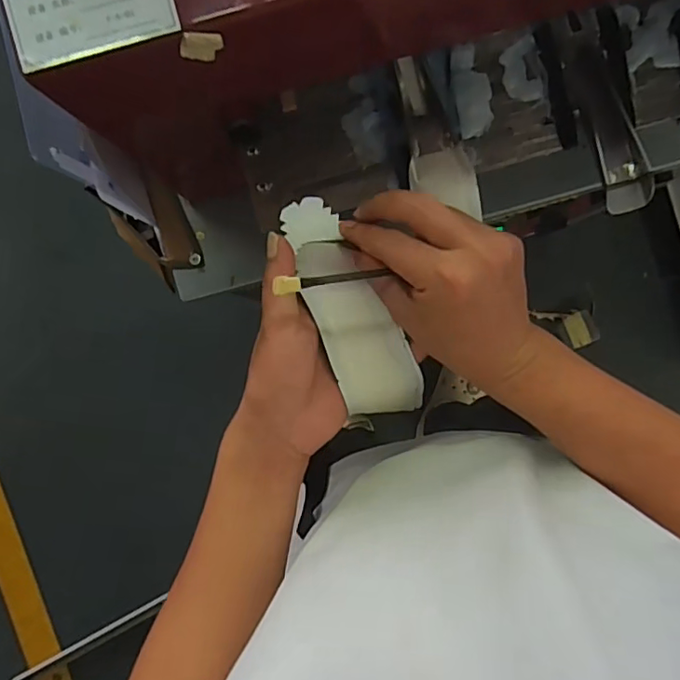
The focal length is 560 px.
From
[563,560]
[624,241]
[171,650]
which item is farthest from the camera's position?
[624,241]

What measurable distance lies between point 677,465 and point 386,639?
0.615 feet

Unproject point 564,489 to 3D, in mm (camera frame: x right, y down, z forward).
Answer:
(135, 89, 333)

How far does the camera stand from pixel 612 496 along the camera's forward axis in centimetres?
32.6

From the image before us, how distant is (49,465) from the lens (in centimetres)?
135.8

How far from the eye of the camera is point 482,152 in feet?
1.491

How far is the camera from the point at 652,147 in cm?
59.1

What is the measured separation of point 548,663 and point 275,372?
20.0cm

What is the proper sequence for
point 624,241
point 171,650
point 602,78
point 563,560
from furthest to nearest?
1. point 624,241
2. point 602,78
3. point 171,650
4. point 563,560

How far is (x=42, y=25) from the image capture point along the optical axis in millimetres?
278

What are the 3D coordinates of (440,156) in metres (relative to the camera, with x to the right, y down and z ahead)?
(0.079, -0.145, 0.439)

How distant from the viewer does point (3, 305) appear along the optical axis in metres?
1.305

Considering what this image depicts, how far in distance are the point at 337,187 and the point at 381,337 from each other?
15.0 cm

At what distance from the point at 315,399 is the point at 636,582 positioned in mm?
197

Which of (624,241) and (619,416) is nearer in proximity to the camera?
(619,416)

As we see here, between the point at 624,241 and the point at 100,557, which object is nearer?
the point at 624,241

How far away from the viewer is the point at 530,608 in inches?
9.70

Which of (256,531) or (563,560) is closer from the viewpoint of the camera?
(563,560)

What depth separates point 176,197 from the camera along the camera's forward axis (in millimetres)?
579

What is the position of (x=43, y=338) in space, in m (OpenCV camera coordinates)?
(-0.720, -0.003, 1.350)

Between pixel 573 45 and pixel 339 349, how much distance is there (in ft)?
1.024

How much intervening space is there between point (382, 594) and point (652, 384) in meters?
1.302

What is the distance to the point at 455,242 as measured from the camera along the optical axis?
0.302 m
